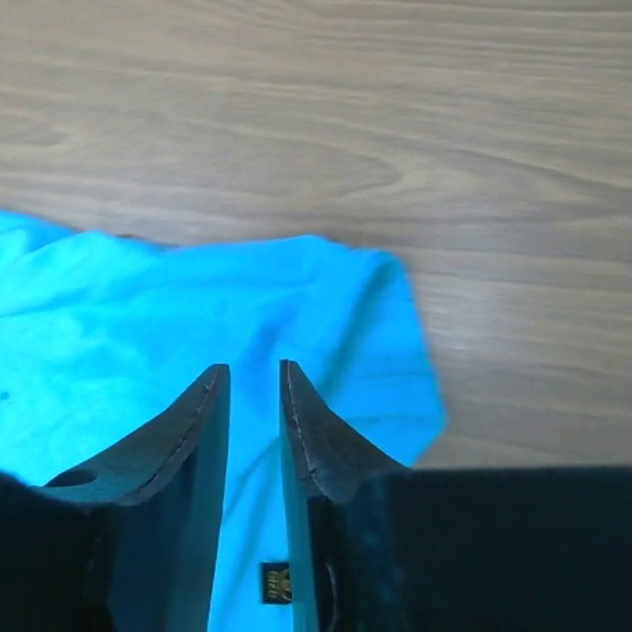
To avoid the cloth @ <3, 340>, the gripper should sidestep right.
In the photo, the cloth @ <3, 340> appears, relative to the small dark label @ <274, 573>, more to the left.
